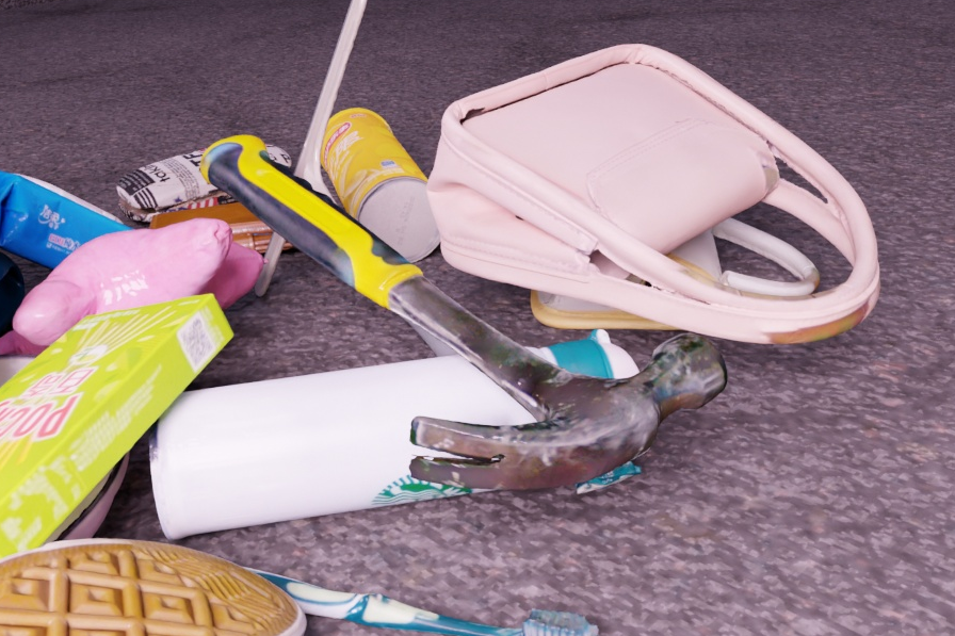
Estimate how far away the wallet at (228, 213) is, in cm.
77.2
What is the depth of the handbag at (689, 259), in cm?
65.3
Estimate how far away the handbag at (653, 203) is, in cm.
55.0
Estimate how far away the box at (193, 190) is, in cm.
87.3
